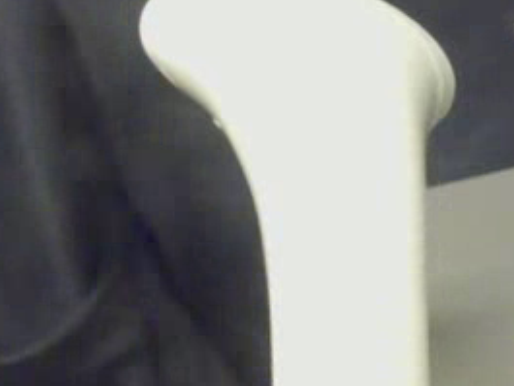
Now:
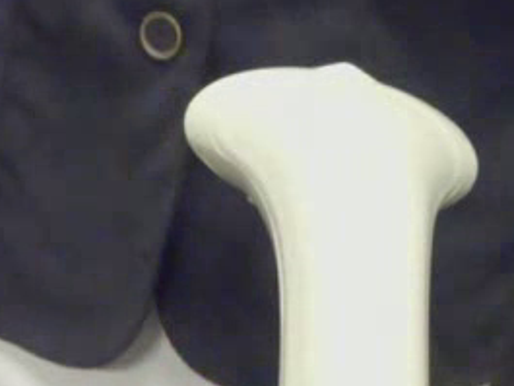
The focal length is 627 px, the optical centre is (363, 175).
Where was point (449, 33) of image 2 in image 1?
[39, 382]
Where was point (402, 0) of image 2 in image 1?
out of view
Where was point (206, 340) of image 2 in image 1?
out of view
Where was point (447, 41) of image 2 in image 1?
out of view
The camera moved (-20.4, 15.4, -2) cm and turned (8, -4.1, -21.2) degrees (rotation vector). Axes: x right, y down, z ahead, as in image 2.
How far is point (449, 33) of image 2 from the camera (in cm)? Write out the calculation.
In image 1: (39, 382)
Lens distortion: too large to triangulate
Estimated depth ≈ 26.2 cm
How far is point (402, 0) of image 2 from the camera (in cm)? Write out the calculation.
In image 1: out of view, so can't triangulate
Estimated depth ≈ 25.9 cm
